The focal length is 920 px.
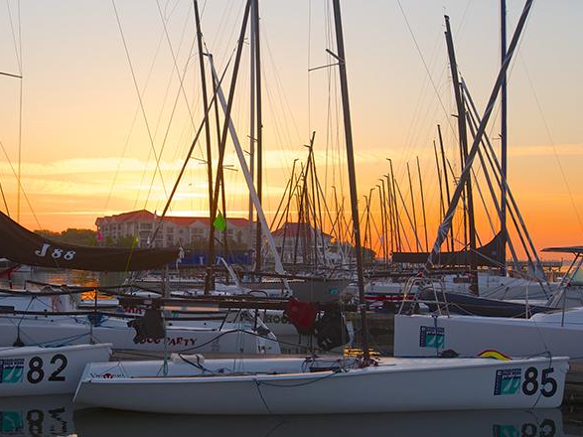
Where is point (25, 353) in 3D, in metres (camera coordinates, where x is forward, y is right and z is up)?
(16.05, -4.62, -2.33)

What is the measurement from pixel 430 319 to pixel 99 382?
269 inches

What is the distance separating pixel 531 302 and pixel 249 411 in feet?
35.4

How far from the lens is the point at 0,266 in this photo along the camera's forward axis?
30.1m

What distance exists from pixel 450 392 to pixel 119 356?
6348mm

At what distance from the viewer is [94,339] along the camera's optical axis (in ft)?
61.4

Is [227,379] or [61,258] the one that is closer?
[227,379]

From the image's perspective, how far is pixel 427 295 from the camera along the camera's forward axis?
2587cm

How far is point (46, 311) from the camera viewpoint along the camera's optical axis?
18.9 meters

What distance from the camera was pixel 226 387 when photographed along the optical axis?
47.5ft

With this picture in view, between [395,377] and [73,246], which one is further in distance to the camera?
[73,246]

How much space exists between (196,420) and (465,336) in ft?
19.5

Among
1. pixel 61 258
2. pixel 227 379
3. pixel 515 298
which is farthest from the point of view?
pixel 515 298

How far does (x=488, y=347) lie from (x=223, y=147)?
12745 millimetres

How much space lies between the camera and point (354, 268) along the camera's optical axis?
38808mm

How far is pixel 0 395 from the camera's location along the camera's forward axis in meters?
16.1

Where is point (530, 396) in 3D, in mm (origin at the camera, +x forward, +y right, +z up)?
(15236, 3944, -2938)

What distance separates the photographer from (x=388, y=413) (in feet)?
48.4

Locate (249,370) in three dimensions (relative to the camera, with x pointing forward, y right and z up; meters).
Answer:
(15.56, -0.70, -2.56)

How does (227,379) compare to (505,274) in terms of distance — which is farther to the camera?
(505,274)

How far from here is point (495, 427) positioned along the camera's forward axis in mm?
14550

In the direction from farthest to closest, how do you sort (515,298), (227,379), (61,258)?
(515,298), (61,258), (227,379)

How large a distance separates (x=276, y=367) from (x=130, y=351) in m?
3.78
